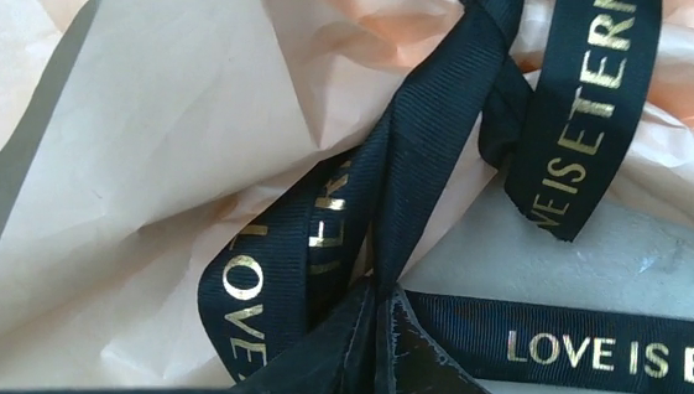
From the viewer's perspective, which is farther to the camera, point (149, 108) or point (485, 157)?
point (485, 157)

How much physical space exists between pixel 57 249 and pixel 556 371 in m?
0.138

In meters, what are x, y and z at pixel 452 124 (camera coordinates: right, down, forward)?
(0.025, -0.017, 0.122)

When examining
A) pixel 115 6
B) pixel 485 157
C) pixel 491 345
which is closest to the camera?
pixel 115 6

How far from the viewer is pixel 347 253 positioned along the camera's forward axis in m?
0.124

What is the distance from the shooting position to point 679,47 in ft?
0.385

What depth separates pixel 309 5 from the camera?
0.399 feet

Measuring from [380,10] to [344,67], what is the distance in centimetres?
2.2

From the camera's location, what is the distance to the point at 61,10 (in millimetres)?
180

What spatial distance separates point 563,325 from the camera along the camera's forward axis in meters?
0.160

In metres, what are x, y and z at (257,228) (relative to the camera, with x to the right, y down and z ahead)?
(-0.020, 0.007, 0.123)

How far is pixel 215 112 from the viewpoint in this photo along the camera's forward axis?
11.5 cm

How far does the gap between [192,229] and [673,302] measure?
14.4cm

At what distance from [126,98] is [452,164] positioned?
7.2 cm

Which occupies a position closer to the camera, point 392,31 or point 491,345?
point 392,31

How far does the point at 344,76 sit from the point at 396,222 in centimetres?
3.7

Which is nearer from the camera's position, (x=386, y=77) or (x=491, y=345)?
(x=386, y=77)

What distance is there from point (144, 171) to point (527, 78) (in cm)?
8.8

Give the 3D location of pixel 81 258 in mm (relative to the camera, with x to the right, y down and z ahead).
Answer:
(-59, 14, 126)

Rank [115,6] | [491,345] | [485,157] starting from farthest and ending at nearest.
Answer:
[491,345] → [485,157] → [115,6]

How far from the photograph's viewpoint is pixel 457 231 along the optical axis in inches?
7.42

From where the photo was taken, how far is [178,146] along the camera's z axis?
116 millimetres

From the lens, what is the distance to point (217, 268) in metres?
0.125
